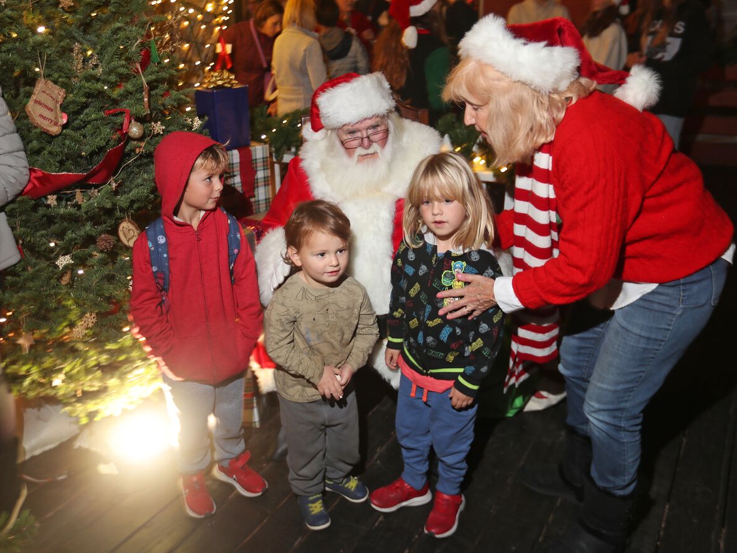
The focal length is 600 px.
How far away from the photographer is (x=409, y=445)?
247cm

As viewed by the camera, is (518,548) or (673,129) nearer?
(518,548)

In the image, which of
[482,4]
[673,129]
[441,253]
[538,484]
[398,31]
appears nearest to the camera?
[441,253]

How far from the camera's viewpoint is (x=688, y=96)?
17.5ft

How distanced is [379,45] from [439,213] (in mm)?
3041

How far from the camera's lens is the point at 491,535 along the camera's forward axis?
2.45m

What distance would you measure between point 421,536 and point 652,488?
1.10m

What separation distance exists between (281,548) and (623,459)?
135cm

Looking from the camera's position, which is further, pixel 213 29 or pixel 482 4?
pixel 482 4

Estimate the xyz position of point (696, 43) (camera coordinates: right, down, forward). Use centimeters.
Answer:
(278, -198, 507)

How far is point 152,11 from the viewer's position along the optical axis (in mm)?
2502

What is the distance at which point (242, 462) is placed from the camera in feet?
8.88

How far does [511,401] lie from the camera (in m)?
3.13

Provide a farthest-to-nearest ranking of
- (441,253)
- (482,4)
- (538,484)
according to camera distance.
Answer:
(482,4) → (538,484) → (441,253)

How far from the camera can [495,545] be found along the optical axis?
240cm

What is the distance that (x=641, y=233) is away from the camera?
1849mm

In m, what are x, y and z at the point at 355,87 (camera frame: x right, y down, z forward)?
(-0.06, -0.79, 2.52)

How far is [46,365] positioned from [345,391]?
123 cm

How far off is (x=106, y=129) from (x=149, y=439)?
1.45m

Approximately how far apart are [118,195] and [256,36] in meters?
3.27

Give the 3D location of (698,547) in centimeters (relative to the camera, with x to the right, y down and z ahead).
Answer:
(132, 108, 239)

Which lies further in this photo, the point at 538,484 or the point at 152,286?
the point at 538,484

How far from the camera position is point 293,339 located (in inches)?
88.9
